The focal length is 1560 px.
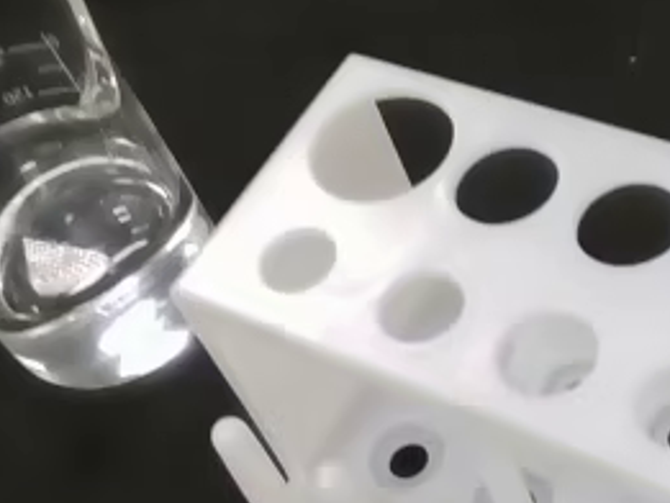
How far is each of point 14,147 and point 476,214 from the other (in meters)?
0.108

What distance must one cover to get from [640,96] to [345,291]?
15.8 cm

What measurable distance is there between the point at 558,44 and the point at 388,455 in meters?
0.141

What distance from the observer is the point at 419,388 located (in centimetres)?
28.9

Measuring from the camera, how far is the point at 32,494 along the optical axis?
16.30 inches

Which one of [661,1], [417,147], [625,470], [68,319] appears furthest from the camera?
[661,1]

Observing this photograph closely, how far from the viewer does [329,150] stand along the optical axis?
34.1 centimetres

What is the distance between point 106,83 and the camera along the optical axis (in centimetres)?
36.5

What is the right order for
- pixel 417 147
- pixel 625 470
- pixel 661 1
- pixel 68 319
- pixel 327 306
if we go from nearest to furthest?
1. pixel 625 470
2. pixel 327 306
3. pixel 417 147
4. pixel 68 319
5. pixel 661 1

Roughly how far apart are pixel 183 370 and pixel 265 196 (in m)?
0.105

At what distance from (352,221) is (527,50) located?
0.157 metres

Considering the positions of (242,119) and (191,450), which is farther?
(242,119)

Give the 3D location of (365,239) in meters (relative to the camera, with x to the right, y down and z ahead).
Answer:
(0.006, -0.002, 0.315)

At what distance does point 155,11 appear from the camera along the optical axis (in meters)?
0.518

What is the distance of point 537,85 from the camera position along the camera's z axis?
44.7cm

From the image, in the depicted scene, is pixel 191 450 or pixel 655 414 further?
pixel 191 450

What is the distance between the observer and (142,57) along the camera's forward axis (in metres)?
0.506

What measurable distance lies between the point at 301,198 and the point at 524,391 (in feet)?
0.231

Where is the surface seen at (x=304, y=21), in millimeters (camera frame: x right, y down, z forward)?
(-10, -73, 494)

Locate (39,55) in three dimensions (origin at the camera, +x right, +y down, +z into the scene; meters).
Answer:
(-0.076, -0.051, 0.414)

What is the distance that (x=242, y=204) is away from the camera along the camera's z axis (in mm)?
332

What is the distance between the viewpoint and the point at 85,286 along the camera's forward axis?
400mm

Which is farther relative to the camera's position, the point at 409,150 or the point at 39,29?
the point at 39,29
